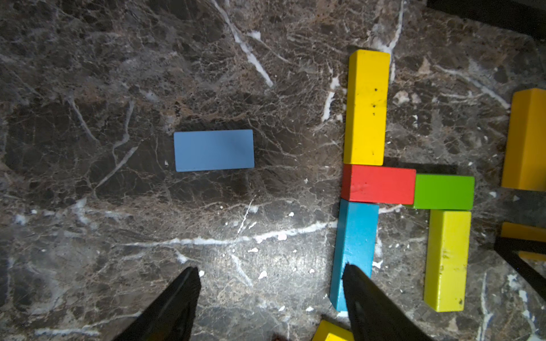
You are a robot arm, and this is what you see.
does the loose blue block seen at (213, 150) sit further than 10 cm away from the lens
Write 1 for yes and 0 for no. 1
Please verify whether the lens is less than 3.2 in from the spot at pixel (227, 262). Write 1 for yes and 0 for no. 0
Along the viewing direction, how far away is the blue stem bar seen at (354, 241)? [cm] Maybe 16.3 cm.
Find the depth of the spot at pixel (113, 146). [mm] Its depth is about 154 mm.
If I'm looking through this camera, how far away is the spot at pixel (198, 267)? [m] Somewhere near 0.165 m.
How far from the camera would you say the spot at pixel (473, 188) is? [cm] It's about 17.4 cm away.
